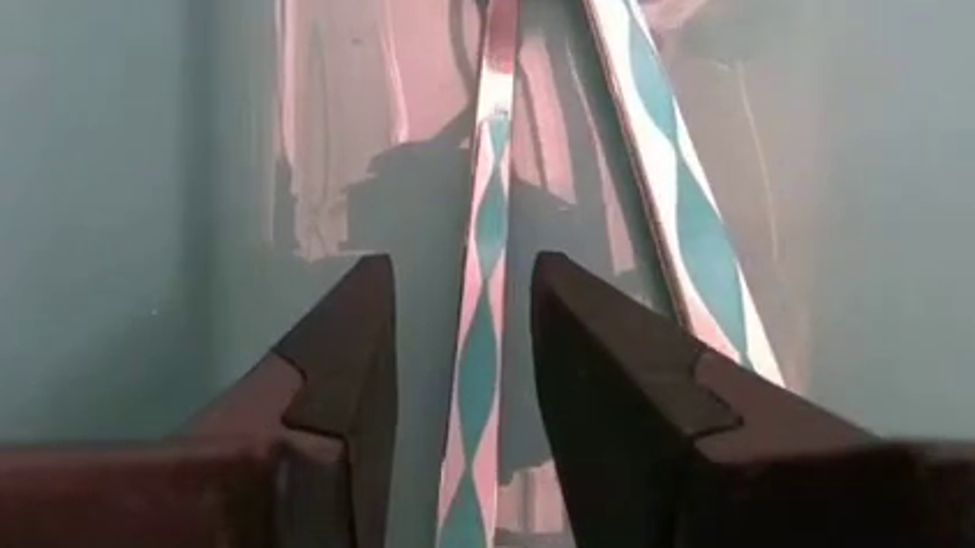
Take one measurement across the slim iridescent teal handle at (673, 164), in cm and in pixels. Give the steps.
Real size: about 1.1 cm
Endpoints: (637, 178), (697, 155)
Apparent size = sqrt((697 - 637)^2 + (178 - 155)^2) = 64 px
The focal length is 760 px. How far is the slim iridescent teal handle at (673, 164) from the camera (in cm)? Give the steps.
Depth = focal length * real size / apparent size = 760 * 1.1 / 64 = 13.1 cm
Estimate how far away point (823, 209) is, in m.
0.132
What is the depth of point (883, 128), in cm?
13.3
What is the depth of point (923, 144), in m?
0.132
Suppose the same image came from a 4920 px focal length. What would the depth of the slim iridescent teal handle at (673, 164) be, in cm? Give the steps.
Depth = focal length * real size / apparent size = 4920 * 1.1 / 64 = 84.6 cm
